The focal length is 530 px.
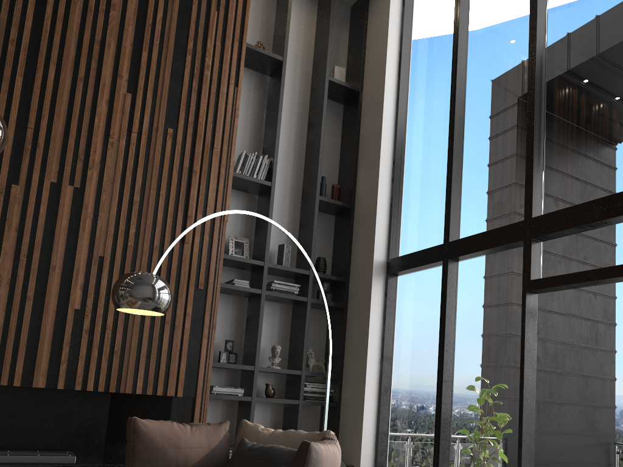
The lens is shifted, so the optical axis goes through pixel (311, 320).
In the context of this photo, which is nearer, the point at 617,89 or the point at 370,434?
the point at 617,89

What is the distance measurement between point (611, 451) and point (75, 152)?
8.00m

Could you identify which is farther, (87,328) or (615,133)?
(87,328)

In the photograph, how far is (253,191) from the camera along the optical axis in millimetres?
5490

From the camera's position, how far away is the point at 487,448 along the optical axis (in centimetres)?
410

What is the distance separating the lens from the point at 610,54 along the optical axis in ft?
11.9

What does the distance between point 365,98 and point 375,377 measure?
3077 millimetres

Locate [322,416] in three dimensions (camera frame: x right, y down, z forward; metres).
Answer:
(0.11, 1.04, 5.72)

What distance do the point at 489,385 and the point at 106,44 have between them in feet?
13.8

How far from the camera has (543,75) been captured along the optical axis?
4078 millimetres

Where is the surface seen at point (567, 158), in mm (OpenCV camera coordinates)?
(1832, -1156, 3805)

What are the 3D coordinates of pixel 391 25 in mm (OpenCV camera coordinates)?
(854, -3143, 5684)

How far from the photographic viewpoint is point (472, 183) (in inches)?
182

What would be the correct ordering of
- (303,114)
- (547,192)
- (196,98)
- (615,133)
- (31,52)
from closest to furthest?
(615,133)
(547,192)
(31,52)
(196,98)
(303,114)

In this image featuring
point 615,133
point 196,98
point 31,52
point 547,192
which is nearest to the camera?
point 615,133

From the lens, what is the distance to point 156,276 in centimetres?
286

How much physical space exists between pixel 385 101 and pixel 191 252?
2632mm

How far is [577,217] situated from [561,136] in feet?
2.39

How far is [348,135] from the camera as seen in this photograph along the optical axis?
6028 millimetres

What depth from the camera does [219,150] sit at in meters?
4.91

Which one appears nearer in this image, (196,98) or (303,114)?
(196,98)

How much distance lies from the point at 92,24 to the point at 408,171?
315cm

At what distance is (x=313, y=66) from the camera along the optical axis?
604cm
